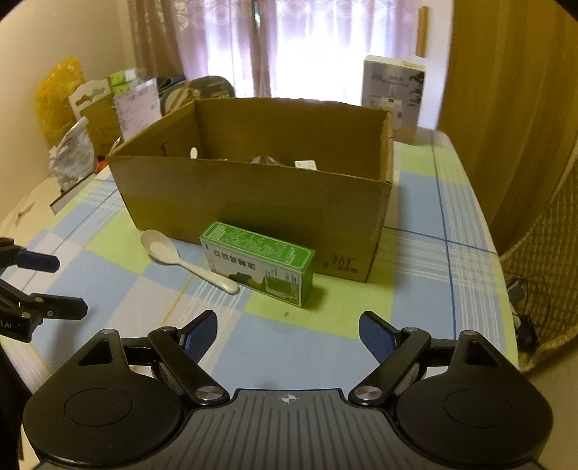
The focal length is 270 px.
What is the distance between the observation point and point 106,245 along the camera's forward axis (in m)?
0.34

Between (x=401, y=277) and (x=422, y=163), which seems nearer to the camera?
(x=401, y=277)

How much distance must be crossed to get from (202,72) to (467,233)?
1.73 meters

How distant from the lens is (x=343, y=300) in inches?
10.80

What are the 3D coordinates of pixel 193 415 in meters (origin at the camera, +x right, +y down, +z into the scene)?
(-0.021, 0.037, 0.048)

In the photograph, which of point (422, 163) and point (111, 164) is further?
point (422, 163)

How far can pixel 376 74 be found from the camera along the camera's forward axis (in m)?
0.46

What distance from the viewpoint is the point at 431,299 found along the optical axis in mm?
268

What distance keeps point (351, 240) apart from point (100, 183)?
541mm

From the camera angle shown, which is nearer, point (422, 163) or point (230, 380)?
point (230, 380)

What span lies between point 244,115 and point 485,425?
466 millimetres

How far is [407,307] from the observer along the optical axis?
0.26m

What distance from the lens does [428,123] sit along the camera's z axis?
25.56 inches

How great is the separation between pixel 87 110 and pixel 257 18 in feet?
3.36

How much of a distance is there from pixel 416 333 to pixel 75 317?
0.34 meters

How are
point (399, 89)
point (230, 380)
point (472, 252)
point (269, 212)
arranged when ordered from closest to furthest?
point (230, 380)
point (269, 212)
point (472, 252)
point (399, 89)

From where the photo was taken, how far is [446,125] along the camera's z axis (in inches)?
23.69

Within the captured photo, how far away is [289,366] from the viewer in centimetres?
22.6

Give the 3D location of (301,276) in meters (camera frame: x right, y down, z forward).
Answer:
(0.011, 0.025, 0.236)

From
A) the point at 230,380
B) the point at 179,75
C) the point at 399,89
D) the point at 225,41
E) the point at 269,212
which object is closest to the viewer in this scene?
the point at 230,380

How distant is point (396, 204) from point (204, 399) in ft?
1.29

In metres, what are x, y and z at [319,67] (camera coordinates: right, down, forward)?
(0.169, -1.001, 1.255)

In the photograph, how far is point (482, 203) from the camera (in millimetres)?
718
